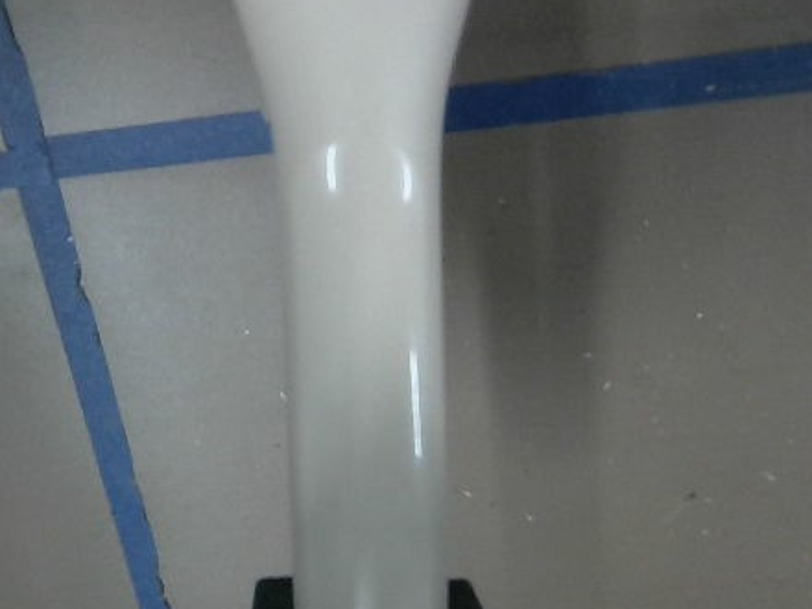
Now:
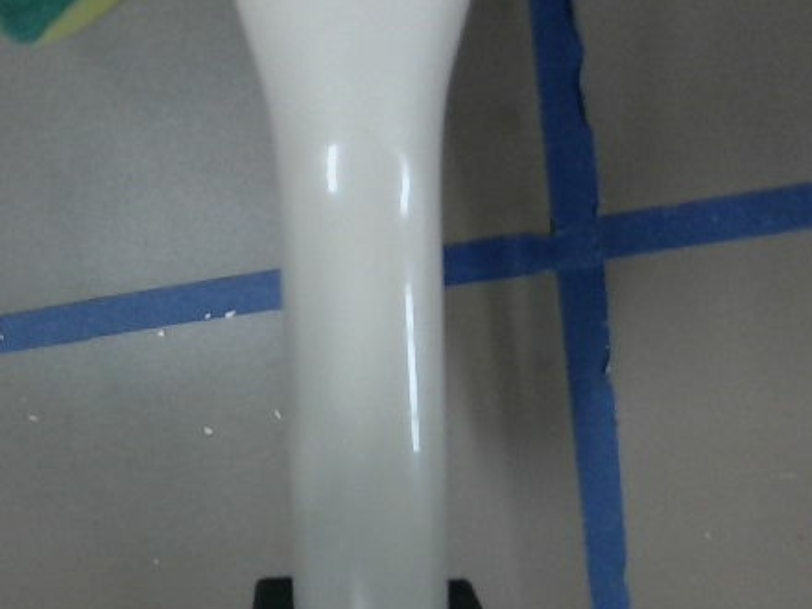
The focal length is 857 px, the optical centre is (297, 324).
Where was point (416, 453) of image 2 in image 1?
moved
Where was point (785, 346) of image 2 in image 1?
[231, 267]
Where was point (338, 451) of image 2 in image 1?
moved
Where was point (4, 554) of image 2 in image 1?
out of view
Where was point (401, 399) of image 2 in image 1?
moved
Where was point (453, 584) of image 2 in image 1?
on the gripper
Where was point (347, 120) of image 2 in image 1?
moved
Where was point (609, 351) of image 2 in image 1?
[80, 267]
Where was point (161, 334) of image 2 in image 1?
out of view
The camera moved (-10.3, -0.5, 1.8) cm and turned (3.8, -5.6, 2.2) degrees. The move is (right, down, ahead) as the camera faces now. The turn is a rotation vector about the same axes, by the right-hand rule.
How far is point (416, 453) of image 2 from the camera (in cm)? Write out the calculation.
Match in image 1: it moved, so can't triangulate
Depth by eye: about 11.2 cm
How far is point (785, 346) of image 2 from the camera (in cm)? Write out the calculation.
Match in image 1: (231, 267)
Lens distortion: small
Corrected for the turn = (231, 267) rotated by (-3.8, 5.6, -2.2) degrees = (314, 325)
Shift in x = 314 - 785 = -471 px
Pixels from centre = 314 - 297 = 17 px
Depth = (focal length * move right - pixels from centre * move ahead) / shift = (857 * (-10.3) - 17 * 1.8) / (-471) = (-8827.1 - 30.6) / (-471) = -8857.7 / (-471) = 18.8 cm
